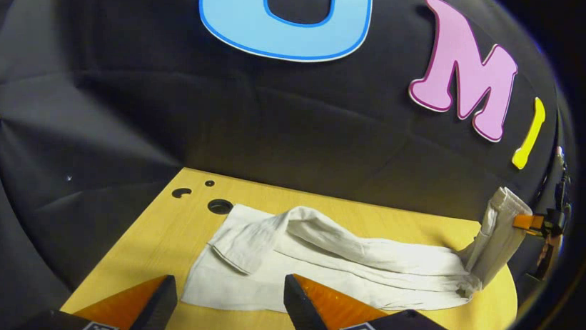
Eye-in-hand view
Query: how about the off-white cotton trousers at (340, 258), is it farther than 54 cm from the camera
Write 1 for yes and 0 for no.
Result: 0
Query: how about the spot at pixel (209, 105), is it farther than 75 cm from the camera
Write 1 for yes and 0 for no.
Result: 0
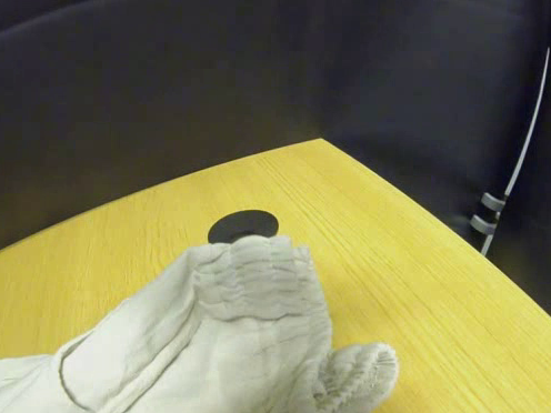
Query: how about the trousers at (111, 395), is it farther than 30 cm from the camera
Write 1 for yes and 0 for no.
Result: 0
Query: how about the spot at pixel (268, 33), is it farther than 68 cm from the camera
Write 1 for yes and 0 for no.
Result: 0
